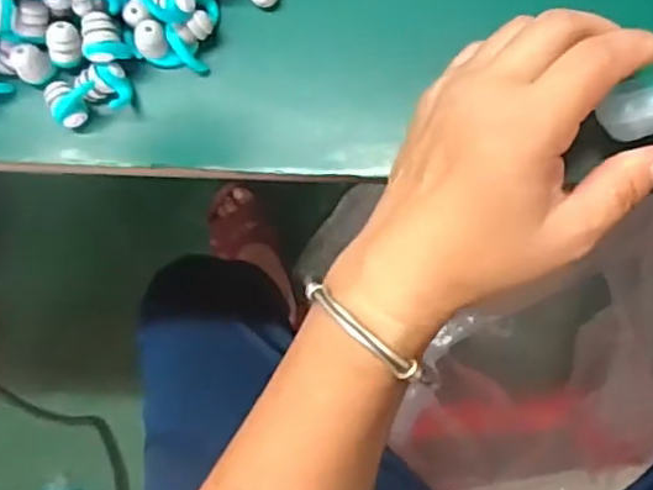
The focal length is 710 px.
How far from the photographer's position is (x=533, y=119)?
227 millimetres

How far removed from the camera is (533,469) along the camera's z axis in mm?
582

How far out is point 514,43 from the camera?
0.250 metres

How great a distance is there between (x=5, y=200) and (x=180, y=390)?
524mm

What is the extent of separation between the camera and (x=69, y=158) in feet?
1.024

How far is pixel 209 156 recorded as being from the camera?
30.8 centimetres

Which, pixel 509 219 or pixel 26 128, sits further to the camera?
pixel 26 128

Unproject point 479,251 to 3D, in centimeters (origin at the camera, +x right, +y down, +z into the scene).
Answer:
(5.3, 0.2, 24.0)

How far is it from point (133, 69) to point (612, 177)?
0.203 meters

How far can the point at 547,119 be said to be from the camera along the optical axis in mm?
226

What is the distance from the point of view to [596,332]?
31.65 inches

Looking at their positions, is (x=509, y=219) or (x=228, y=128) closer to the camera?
(x=509, y=219)

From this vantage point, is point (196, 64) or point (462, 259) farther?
point (196, 64)

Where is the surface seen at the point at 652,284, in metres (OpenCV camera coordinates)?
(0.318, 0.039, 0.666)

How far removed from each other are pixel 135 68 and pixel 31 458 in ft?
2.680

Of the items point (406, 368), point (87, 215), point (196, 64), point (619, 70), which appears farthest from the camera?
point (87, 215)

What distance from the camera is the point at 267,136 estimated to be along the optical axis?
12.08 inches

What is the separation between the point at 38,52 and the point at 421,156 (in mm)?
165

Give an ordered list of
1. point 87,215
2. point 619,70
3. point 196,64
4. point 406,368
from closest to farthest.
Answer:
point 619,70 → point 406,368 → point 196,64 → point 87,215

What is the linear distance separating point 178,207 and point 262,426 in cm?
78.6

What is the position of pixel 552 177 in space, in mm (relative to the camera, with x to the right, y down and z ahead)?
(79, -24, 239)

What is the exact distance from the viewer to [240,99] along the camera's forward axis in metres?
0.312

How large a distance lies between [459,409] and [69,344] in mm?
569
